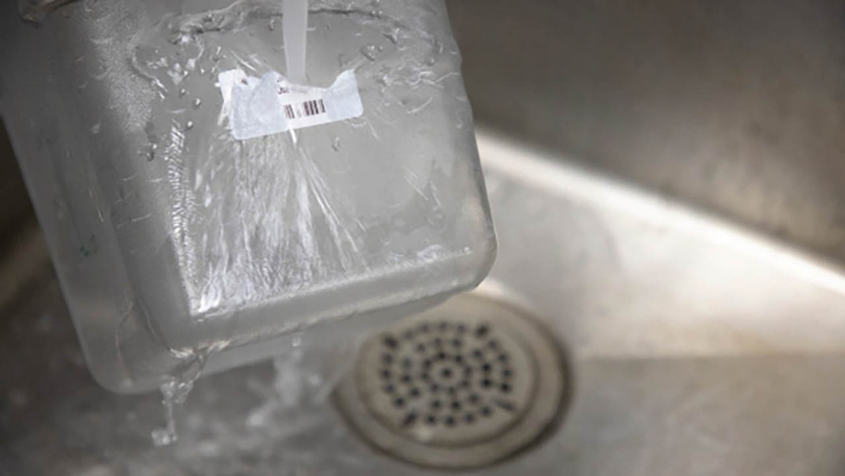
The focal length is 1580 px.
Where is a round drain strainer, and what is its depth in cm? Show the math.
Pixel: (455, 384)
Edges: (338, 404), (562, 367)
Span in pixels = sqrt((562 - 338)**2 + (404 - 367)**2) = 227 px
Physical span ~ 11.0 cm
Distance from the camera = focal length * physical span / span in pixels = 1580 * 11.0 / 227 = 76.6 cm
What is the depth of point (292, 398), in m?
0.760
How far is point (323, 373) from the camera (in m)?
0.770
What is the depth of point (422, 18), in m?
0.598
